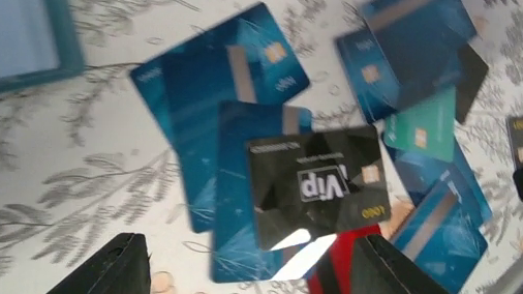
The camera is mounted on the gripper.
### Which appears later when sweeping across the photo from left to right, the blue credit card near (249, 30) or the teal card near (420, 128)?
the teal card

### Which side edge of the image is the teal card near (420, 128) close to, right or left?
right

